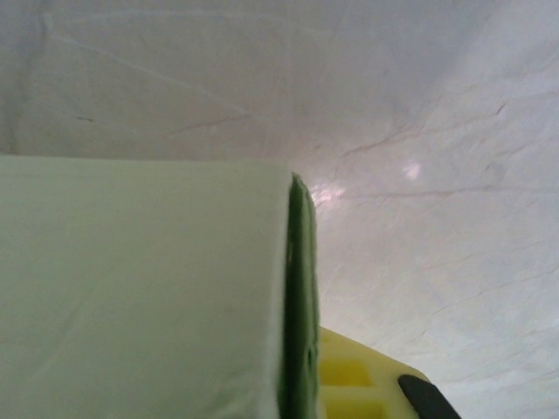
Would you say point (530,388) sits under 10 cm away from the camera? no
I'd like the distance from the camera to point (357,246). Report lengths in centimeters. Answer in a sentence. Point (357,246) has a depth from the camera of 13.0 cm.
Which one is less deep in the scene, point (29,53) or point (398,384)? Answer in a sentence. Of point (398,384) and point (29,53), the one nearer the lens is point (398,384).
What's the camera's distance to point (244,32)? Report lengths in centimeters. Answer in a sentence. The depth of point (244,32) is 8.9 cm.
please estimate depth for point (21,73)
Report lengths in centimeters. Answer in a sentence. The distance from the camera to point (21,73) is 9.1 cm.
